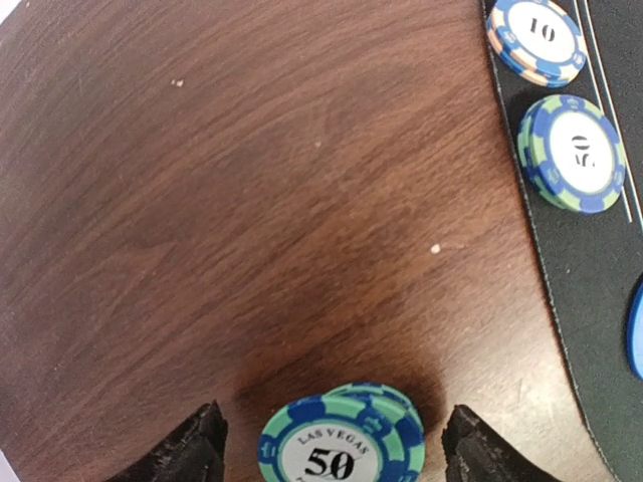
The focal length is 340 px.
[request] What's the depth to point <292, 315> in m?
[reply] I'd estimate 0.104 meters.
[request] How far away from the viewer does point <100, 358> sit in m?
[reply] Looks like 0.110 meters.
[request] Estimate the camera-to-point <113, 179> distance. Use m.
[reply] That's 0.111 meters.
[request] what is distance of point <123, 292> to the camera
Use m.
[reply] Close to 0.109 meters.
